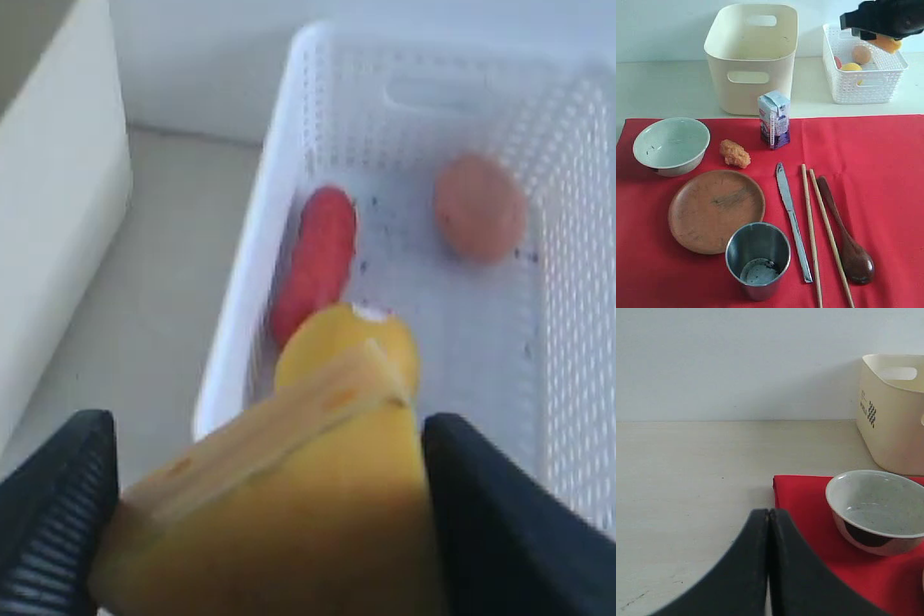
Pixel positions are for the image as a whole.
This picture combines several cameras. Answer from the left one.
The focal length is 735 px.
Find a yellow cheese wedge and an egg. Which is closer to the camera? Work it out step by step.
Yellow cheese wedge: pixel (290, 537), depth ≈ 8.6 cm
Egg: pixel (477, 206), depth ≈ 35.3 cm
Depths: 8.6 < 35.3
Closer to the camera: yellow cheese wedge
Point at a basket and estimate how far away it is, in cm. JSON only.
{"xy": [447, 292], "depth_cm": 36.4}
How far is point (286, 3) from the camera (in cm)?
33.8
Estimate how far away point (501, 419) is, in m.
0.328
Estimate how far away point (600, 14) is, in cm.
31.0
